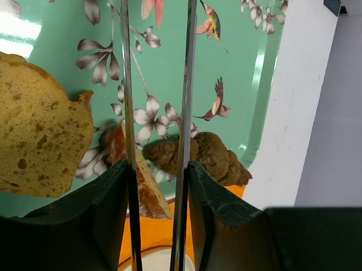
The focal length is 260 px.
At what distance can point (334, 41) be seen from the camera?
68.1cm

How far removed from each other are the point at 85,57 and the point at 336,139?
0.688 metres

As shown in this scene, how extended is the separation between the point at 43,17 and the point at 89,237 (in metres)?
0.167

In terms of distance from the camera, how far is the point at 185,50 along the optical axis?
281mm

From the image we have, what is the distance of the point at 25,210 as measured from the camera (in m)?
0.201

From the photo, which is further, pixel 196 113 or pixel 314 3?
pixel 314 3

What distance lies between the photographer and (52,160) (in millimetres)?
183

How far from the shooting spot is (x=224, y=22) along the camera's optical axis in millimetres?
321

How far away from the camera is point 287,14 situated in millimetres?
441

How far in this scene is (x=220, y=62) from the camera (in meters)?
0.334

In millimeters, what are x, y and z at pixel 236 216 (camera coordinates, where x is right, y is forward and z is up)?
(15, 73, -22)

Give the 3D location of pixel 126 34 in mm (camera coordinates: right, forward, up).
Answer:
(-47, 221, 86)

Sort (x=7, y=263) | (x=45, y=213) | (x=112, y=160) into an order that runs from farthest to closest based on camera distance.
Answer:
1. (x=112, y=160)
2. (x=45, y=213)
3. (x=7, y=263)

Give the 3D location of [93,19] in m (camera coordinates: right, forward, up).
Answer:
(-0.069, 0.203, 0.092)

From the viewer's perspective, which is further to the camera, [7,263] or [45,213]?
[45,213]

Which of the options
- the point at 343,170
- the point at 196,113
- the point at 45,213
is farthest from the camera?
the point at 343,170

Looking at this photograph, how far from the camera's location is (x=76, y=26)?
19.5 centimetres

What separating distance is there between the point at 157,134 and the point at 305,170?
1.995ft

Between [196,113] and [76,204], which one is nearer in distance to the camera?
[76,204]

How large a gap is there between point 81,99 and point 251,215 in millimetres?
154

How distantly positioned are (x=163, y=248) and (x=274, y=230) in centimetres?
32.6

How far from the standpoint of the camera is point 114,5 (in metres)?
0.213

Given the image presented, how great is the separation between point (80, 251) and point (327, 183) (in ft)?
2.555
